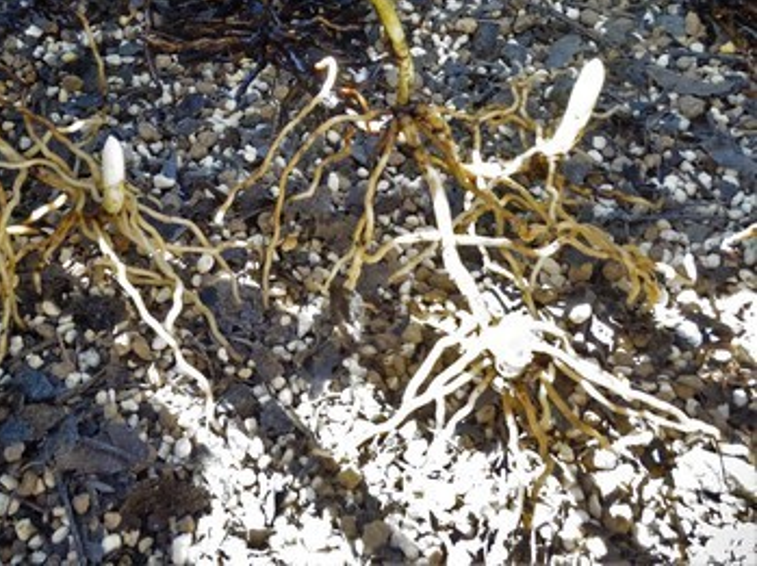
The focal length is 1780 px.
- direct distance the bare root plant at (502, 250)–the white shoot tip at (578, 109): 7.8cm
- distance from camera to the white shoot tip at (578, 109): 56.0cm
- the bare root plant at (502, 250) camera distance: 62.0cm
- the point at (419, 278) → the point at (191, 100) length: 11.7cm
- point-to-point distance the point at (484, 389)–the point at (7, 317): 16.0cm
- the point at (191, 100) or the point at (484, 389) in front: The point at (484, 389)
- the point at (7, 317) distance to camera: 59.6cm
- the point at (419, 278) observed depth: 62.4cm
